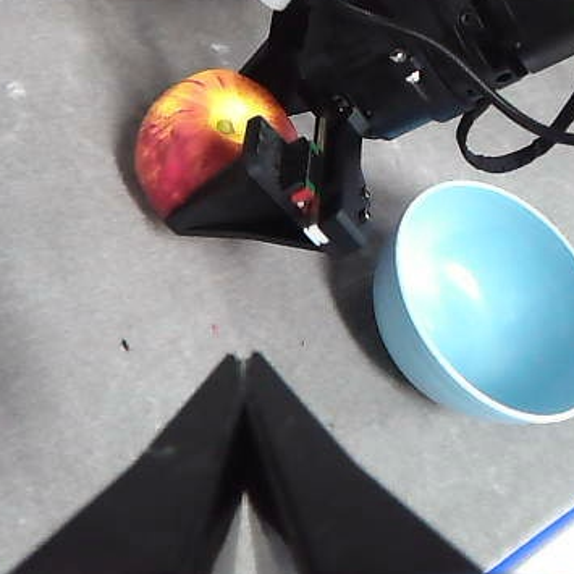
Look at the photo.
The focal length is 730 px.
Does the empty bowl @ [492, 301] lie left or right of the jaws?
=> right
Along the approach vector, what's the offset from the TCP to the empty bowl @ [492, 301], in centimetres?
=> ~25.3 cm
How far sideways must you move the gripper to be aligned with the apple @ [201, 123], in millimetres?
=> left by 20 mm
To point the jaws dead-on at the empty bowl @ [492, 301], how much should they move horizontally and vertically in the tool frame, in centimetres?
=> right by 13.5 cm and down by 12.4 cm
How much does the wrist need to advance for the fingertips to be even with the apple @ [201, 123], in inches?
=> ~8.0 in
